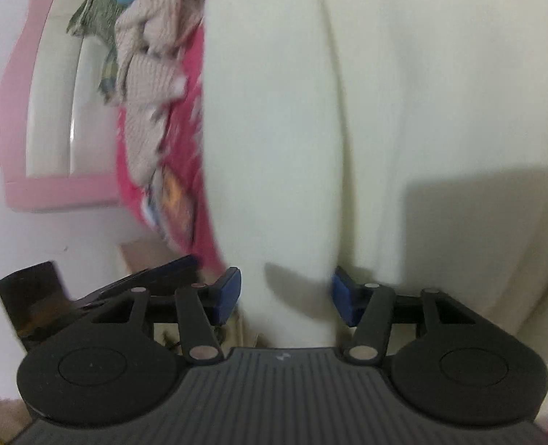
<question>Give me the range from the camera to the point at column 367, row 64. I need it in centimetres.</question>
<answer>11.2 cm</answer>
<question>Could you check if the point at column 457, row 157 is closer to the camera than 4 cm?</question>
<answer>no</answer>
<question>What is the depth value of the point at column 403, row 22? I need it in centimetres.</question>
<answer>9.1 cm</answer>
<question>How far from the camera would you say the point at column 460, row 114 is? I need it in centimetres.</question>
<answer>8.3 cm</answer>
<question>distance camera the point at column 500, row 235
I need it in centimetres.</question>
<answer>7.8 cm</answer>
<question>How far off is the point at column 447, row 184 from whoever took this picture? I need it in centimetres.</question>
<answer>9.3 cm</answer>
